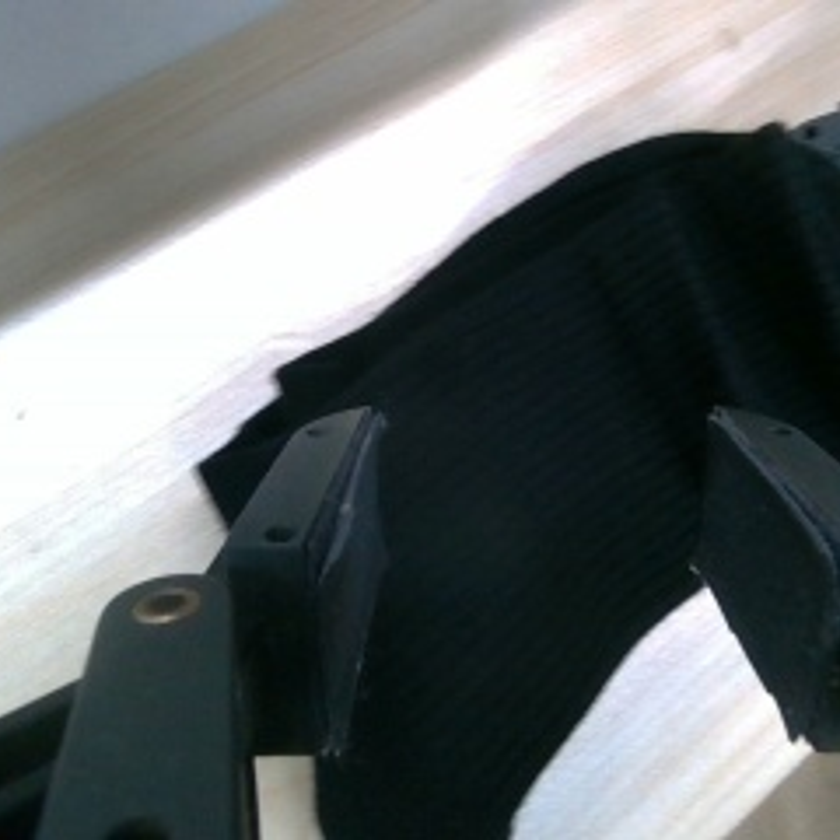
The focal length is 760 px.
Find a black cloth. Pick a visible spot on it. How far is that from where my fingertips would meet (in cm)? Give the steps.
Where the fingertips would meet: at (538, 463), depth ≈ 11.2 cm
Black cloth: at (701, 278), depth ≈ 13.4 cm
Forward = object depth - fingertip depth = 13.4 - 11.2 = 2.2 cm
Right of the fingertips ≈ 3.1 cm
Down from the fingertips ≈ -3.2 cm
Total distance = √(forward² + right² + down²) = √(2.2² + 3.1² + (-3.2)²) = 5.0 cm
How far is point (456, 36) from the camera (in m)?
0.160
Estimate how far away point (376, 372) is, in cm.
12.7
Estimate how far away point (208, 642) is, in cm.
6.3
